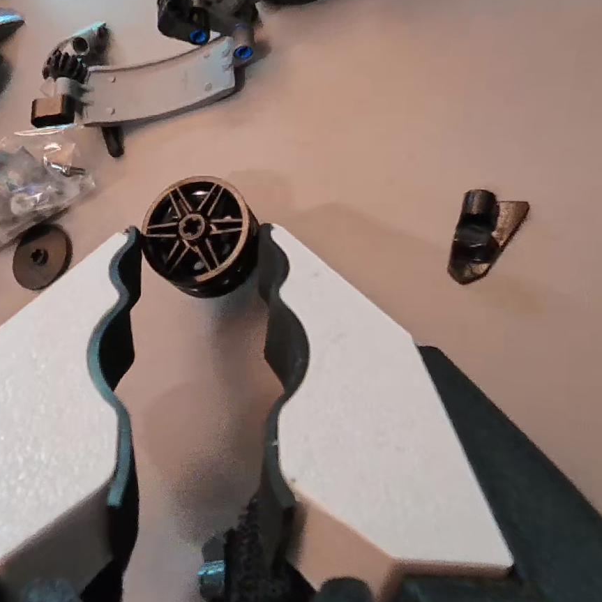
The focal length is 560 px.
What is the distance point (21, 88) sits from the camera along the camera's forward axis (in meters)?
0.213

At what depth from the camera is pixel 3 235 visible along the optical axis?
18.2cm

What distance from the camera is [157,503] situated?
15.2cm

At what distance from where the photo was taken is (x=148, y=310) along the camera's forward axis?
0.169 metres

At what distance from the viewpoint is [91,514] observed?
0.213 ft

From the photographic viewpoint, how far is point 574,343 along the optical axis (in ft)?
0.457

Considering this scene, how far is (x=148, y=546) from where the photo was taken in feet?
0.488
